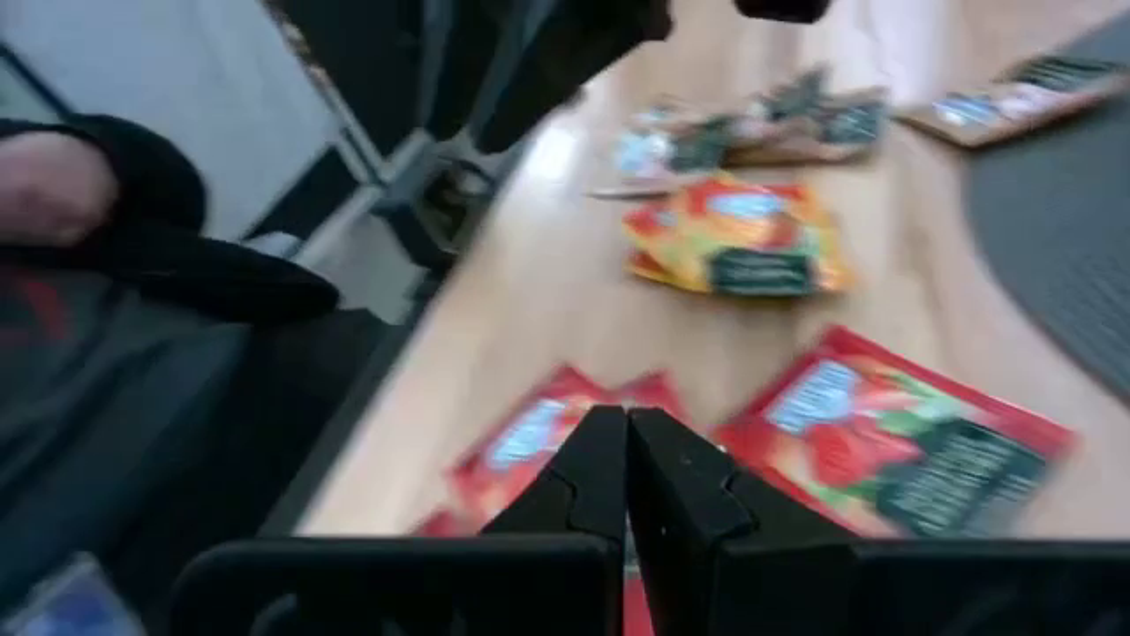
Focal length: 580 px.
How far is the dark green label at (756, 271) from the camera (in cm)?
22.6
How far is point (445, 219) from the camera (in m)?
0.324
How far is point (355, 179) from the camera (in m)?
2.373
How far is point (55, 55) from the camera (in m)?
1.497
